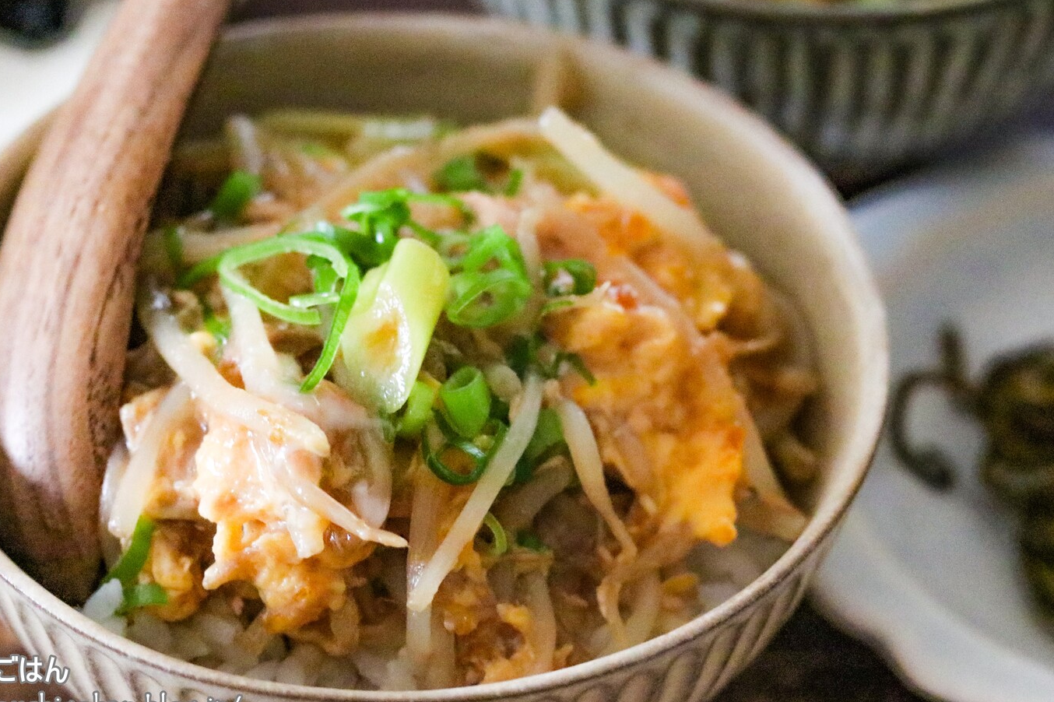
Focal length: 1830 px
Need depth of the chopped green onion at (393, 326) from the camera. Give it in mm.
247 mm

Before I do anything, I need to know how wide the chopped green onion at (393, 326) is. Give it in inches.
0.4 in

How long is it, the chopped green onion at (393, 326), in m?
0.023 m

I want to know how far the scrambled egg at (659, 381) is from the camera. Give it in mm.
259 mm

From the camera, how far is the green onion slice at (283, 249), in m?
0.258 m

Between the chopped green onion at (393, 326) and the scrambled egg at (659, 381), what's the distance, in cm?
4.0 cm

